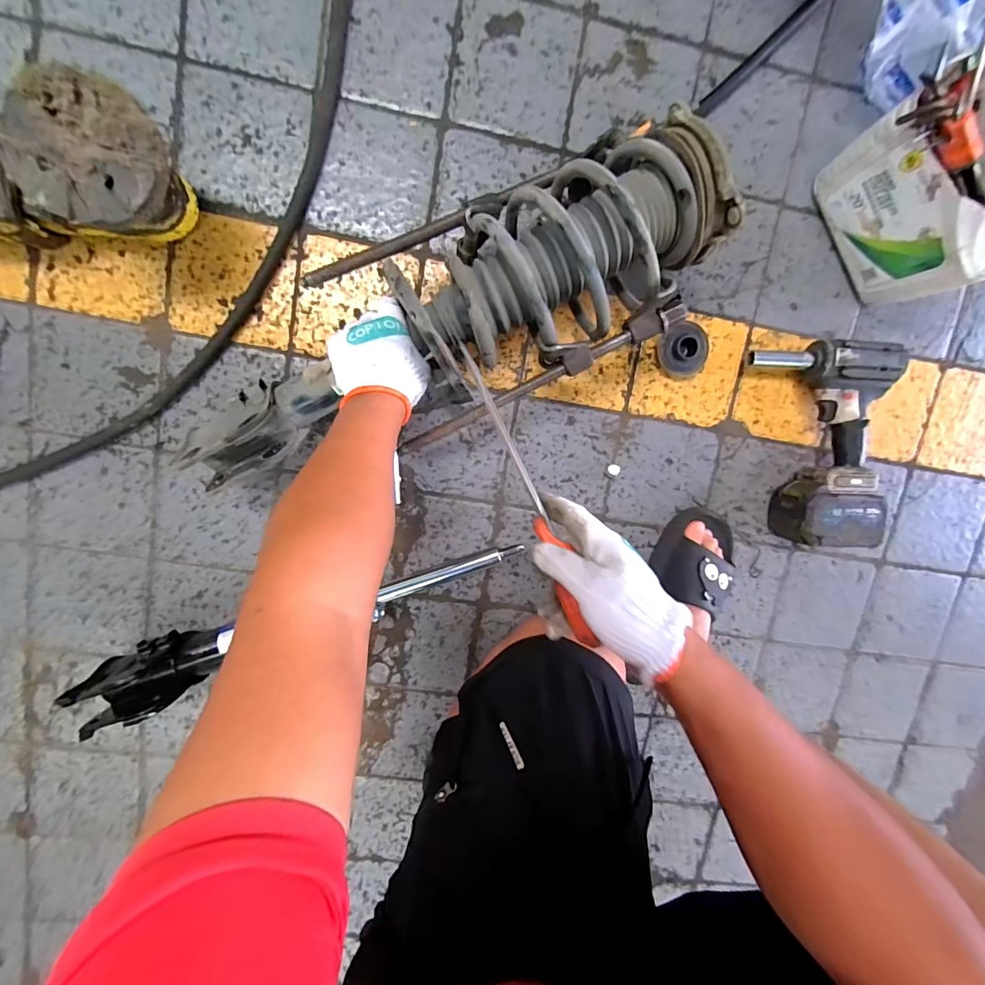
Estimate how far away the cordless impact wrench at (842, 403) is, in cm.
60.8
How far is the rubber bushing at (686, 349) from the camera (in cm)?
59.6
